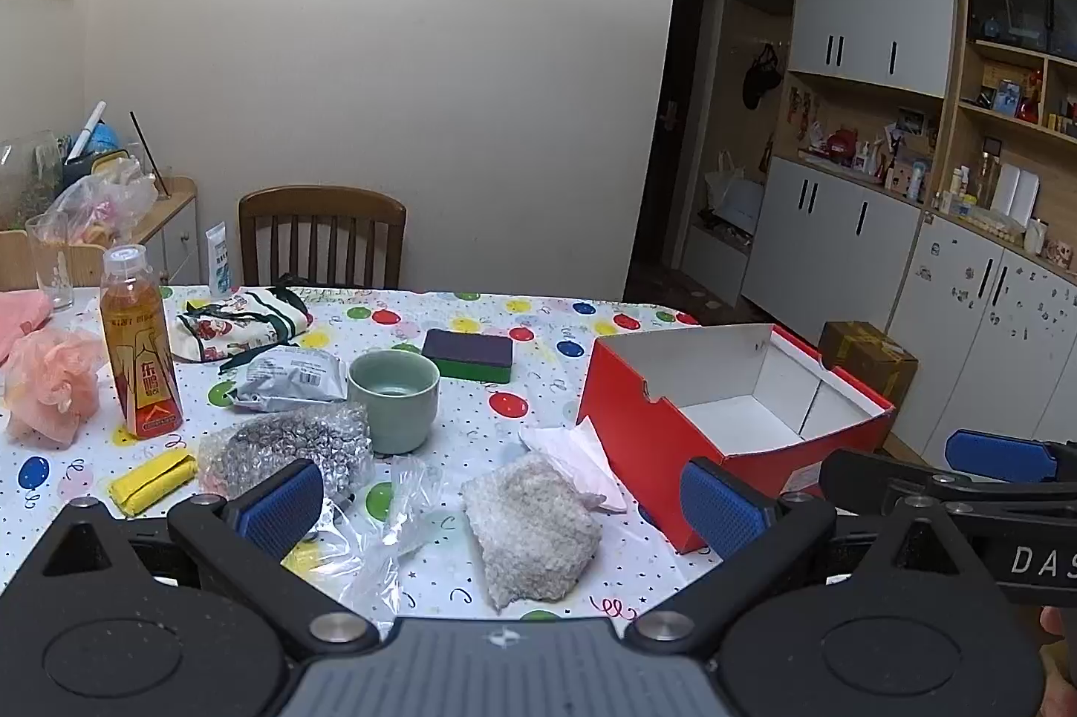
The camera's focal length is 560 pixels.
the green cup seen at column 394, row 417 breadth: 2.8 in
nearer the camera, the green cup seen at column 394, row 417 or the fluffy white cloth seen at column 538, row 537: the fluffy white cloth
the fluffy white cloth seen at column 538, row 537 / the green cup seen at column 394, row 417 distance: 6.5 in
